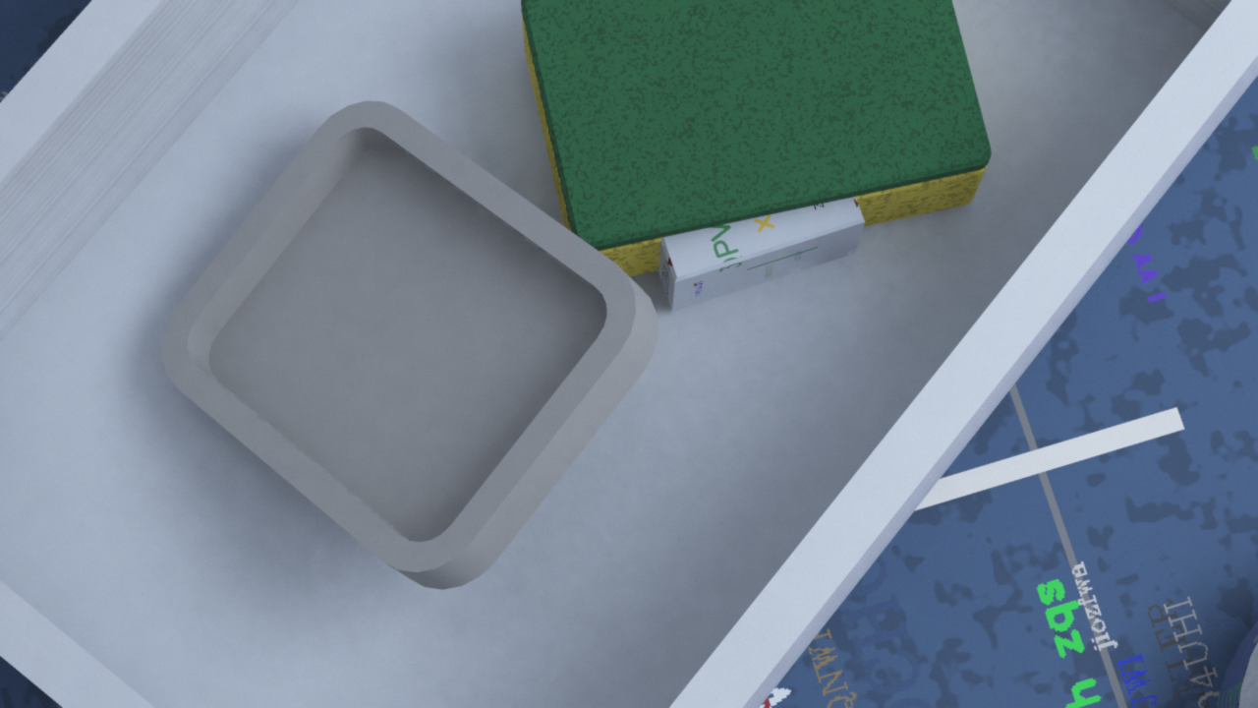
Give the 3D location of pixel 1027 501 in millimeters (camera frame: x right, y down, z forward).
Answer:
(91, 34, 684)

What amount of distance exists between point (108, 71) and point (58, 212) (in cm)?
4.5

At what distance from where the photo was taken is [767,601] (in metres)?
0.602

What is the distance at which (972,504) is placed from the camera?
0.684 m

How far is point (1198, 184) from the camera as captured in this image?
0.702m

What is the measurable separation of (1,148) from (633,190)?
138mm

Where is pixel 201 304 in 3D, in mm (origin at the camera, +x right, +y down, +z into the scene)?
(-97, -11, 676)

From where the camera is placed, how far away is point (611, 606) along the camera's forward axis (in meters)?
0.674

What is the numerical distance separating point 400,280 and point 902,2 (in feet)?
0.424

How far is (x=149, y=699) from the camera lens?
0.668 meters

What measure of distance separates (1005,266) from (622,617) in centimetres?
12.1

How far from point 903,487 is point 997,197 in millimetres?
114

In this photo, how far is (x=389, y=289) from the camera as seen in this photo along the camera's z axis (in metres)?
0.668

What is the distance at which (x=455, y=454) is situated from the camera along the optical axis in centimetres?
64.5

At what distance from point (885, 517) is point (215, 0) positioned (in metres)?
0.189

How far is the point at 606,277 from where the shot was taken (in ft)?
2.082

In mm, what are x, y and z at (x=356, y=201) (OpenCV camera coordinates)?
(-62, -35, 681)

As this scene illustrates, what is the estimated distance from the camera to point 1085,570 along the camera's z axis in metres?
0.680
